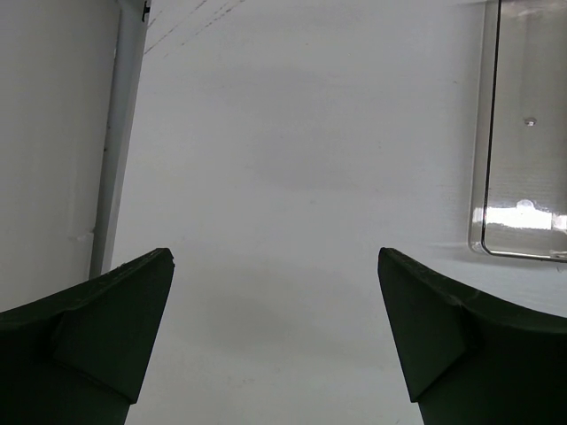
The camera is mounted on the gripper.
Query: Compared with pixel (246, 266), is pixel (48, 312) farther from the camera? True or false?
Result: False
Query: Could you work out the distance between pixel (246, 266) and pixel (203, 379)?
Result: 13.0cm
Query: Does pixel (123, 362) appear closer to the camera than pixel (203, 379) in this picture? True or false?
Result: True
Query: Compare the depth of pixel (270, 363) and pixel (135, 269). Which is farther?
Result: Pixel (270, 363)
Query: From the camera, how far is pixel (10, 166)?
Result: 39.4cm
Query: What distance is there between pixel (10, 166) and pixel (123, 362)?
Result: 40.5cm
Query: What distance separates pixel (48, 312) from pixel (270, 363)?
Result: 29.1cm
